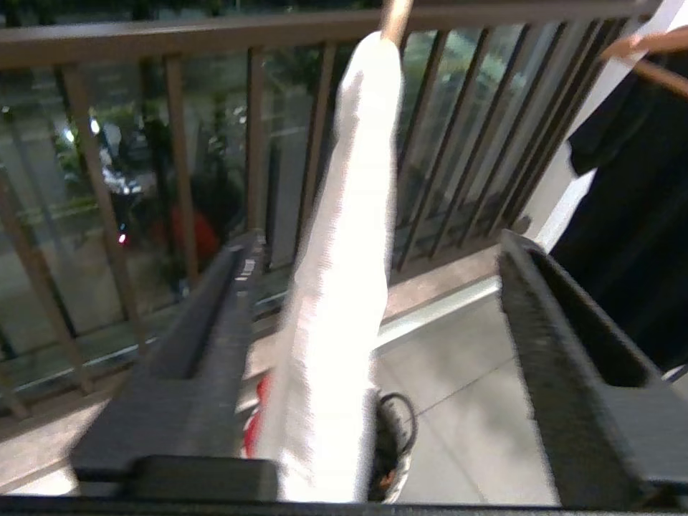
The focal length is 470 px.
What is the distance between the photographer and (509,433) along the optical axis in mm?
1453

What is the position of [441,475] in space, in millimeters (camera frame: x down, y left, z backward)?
(628, -282, -1328)

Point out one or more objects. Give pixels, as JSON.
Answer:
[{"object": "shirt", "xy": [340, 287]}]

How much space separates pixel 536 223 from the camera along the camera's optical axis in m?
1.68

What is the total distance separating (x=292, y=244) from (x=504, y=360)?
985 millimetres

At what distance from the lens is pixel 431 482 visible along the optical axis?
1.31 meters

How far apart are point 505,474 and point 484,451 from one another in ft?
0.27

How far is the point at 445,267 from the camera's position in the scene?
4.895 ft

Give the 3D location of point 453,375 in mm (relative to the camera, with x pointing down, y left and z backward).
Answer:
(403, -372, -1582)

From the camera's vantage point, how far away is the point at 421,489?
1.29m

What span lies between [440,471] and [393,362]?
373 millimetres

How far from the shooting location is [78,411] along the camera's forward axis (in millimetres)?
995

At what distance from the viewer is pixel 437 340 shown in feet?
5.48

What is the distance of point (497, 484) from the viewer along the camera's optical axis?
1.33 meters
